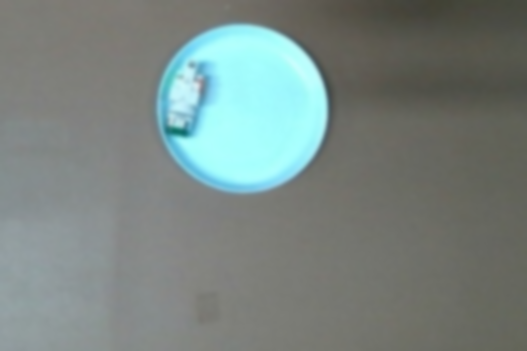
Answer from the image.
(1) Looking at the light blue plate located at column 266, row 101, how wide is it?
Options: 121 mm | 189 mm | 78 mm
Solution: 189 mm
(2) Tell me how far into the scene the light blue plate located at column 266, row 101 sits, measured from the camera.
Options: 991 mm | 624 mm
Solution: 624 mm
